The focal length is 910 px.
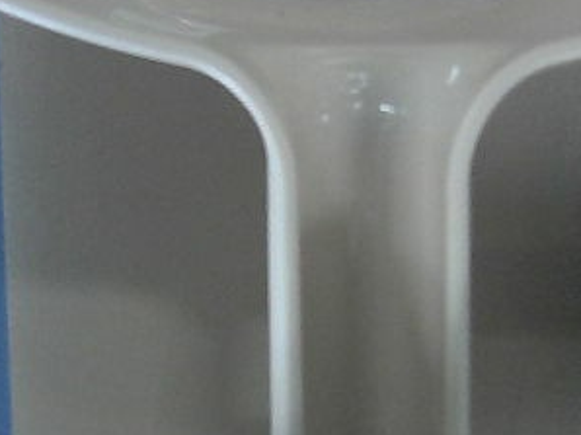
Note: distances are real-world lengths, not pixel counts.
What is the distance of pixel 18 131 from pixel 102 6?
65 mm

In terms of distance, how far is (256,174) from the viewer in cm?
21.2

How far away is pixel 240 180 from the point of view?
21.2 centimetres

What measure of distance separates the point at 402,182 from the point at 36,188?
0.329ft

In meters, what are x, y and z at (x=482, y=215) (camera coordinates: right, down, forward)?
(0.045, 0.000, 0.212)

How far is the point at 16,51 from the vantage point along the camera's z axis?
20.7 centimetres

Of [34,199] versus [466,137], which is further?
[34,199]

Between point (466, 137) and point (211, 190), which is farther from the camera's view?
point (211, 190)

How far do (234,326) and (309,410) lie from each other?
7.6 centimetres

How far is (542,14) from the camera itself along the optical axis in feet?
0.533

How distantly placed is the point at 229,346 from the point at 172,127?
0.177ft

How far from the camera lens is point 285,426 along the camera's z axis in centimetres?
14.1

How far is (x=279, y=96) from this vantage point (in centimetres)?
14.6

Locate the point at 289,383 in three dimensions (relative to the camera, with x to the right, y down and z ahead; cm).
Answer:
(0.0, 2.6, 14.2)

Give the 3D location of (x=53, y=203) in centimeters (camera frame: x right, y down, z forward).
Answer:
(-5.5, -0.3, 21.4)

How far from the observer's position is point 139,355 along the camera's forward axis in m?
0.221

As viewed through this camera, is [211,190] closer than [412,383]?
No

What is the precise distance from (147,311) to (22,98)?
0.186 feet

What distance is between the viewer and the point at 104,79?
20.8 cm

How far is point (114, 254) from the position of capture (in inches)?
8.51

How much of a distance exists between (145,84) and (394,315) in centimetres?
8.9
